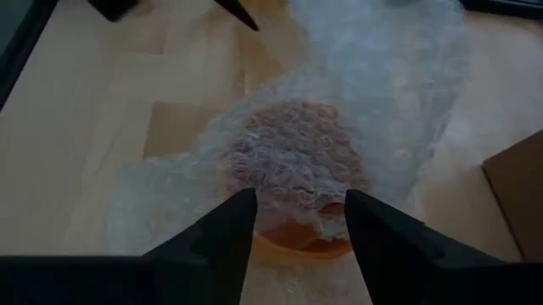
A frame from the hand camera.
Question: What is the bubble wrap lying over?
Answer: The bubble wrap is lying over a round orange object on the wooden surface.

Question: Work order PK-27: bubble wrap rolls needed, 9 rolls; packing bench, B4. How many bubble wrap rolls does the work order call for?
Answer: 9 rolls

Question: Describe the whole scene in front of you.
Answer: Two dark gripper fingers reach in from the bottom of a dimly lit view of a light wooden surface. Ahead of them, a sheet of clear bubble wrap partly covers a round orange object. A brown edge, possibly cardboard, shows at the right, and dark objects show along the top.

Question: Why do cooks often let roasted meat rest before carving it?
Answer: Resting helps the meat hold on to its juices when it is cut.

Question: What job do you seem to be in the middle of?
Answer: Wrapping or unwrapping an item

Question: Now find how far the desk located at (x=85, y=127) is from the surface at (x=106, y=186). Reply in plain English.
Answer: ~6.2 cm

